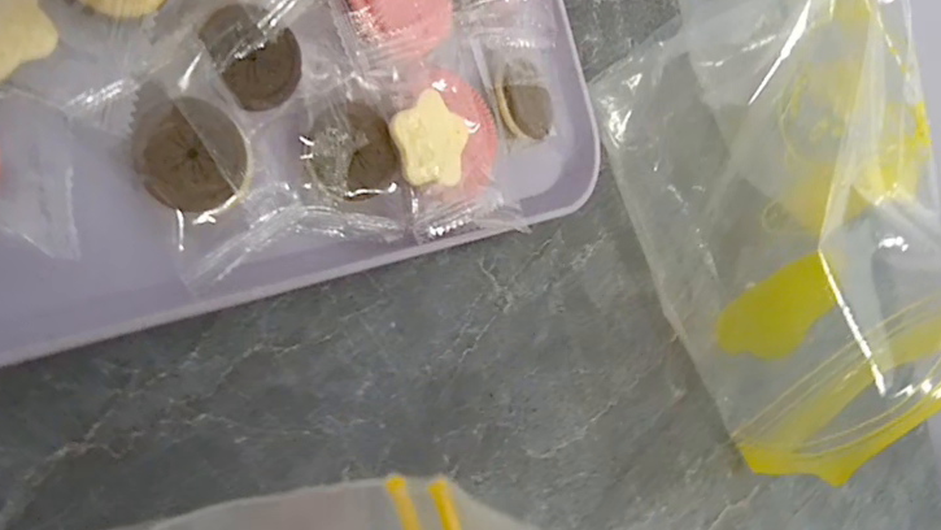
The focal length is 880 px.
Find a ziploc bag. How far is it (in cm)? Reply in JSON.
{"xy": [846, 317], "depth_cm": 37.0}
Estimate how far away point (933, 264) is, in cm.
38.0
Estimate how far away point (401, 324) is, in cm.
31.0
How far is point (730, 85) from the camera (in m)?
0.352
